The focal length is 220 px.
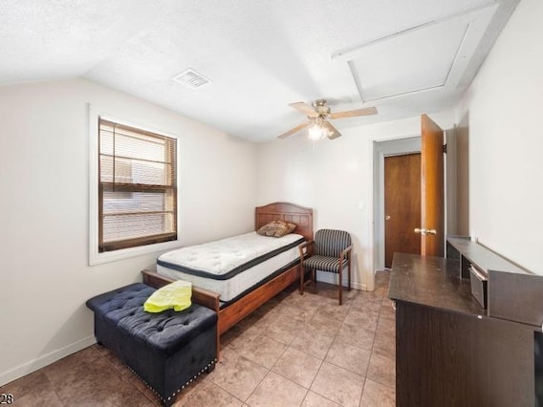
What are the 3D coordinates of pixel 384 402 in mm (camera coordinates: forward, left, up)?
(1493, -753, -1334)

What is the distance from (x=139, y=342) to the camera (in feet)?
4.84

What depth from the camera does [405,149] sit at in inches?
157

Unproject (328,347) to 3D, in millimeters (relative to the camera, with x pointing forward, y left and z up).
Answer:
(2047, -519, -1327)

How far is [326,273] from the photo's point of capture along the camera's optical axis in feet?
11.9

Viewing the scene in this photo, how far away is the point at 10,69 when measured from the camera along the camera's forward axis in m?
1.44

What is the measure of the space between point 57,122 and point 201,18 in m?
1.56

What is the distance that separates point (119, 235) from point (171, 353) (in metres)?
1.48

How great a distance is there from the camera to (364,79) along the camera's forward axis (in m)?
2.05

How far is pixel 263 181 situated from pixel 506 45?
10.9 feet

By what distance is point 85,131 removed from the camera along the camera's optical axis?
2018 mm

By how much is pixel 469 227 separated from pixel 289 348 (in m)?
2.04

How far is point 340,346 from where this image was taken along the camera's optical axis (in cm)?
206

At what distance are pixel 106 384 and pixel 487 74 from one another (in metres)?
3.65

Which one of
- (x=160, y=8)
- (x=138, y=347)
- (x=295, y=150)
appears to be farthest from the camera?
(x=295, y=150)

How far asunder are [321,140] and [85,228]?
324 centimetres

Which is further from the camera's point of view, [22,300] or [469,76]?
[469,76]

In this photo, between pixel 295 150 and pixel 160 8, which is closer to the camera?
pixel 160 8

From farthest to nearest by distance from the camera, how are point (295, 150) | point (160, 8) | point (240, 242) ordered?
point (295, 150)
point (240, 242)
point (160, 8)

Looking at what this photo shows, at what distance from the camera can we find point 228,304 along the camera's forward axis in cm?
200

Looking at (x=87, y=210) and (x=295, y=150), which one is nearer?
(x=87, y=210)

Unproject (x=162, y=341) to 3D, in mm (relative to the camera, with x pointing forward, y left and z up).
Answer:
(1402, 698, -886)

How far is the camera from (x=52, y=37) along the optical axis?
1.29 m
